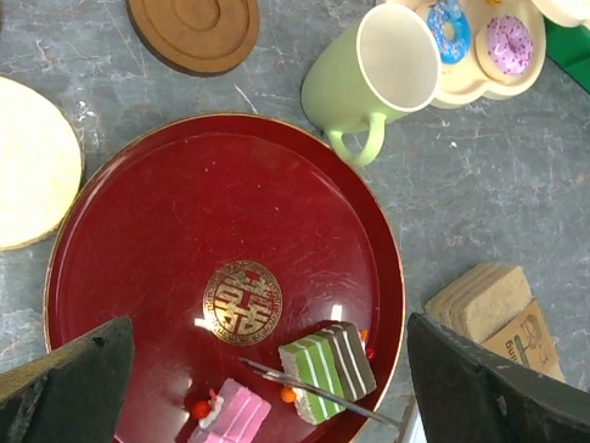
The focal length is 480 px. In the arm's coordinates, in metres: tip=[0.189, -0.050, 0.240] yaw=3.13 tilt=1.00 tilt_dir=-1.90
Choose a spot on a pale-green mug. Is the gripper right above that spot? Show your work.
Pale-green mug: at (371, 96)
Spot straight below the gripper: (135, 307)
Gap right in the image ≈ 0.148 m
Gap up in the image ≈ 0.153 m
Image right, in the arm's axes = (cos(yaw), sin(yaw)) = (cos(3.13), sin(3.13)) = (-1.000, 0.012)
Image up, in the arm's axes = (-sin(yaw), cos(yaw)) = (-0.012, -1.000)
Move = gap right × image right + gap up × image up = 0.148 × (-1.000, 0.012) + 0.153 × (-0.012, -1.000) = (-0.150, -0.151) m
Target = tip + move = (0.189, -0.050) + (-0.150, -0.151) = (0.039, -0.201) m
Distance to move = √((-0.150)² + (-0.151)²) = 0.213 m
Lined up (within 0.02 m)? 0.213 ≥ 0.02, so no
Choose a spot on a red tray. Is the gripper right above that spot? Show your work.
Red tray: at (212, 197)
Spot straight below the gripper: (135, 307)
Gap right in the image ≈ 0.059 m
Gap up in the image ≈ 0.087 m
Image right, in the arm's axes = (cos(yaw), sin(yaw)) = (cos(3.13), sin(3.13)) = (-1.000, 0.012)
Image up, in the arm's axes = (-sin(yaw), cos(yaw)) = (-0.012, -1.000)
Move = gap right × image right + gap up × image up = 0.059 × (-1.000, 0.012) + 0.087 × (-0.012, -1.000) = (-0.060, -0.086) m
Target = tip + move = (0.189, -0.050) + (-0.060, -0.086) = (0.129, -0.136) m
Distance to move = √((-0.060)² + (-0.086)²) = 0.105 m
Lined up (within 0.02 m)? 0.105 ≥ 0.02, so no
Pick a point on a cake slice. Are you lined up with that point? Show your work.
Cake slice: at (220, 438)
Spot straight below the gripper: (135, 307)
Gap right in the image ≈ 0.058 m
Gap up in the image ≈ -0.097 m
Image right, in the arm's axes = (cos(yaw), sin(yaw)) = (cos(3.13), sin(3.13)) = (-1.000, 0.012)
Image up, in the arm's axes = (-sin(yaw), cos(yaw)) = (-0.012, -1.000)
Move = gap right × image right + gap up × image up = 0.058 × (-1.000, 0.012) + (-0.097) × (-0.012, -1.000) = (-0.057, 0.098) m
Target = tip + move = (0.189, -0.050) + (-0.057, 0.098) = (0.132, 0.048) m
Distance to move = √((-0.057)² + 0.098²) = 0.113 m
Lined up (within 0.02 m)? 0.113 ≥ 0.02, so no
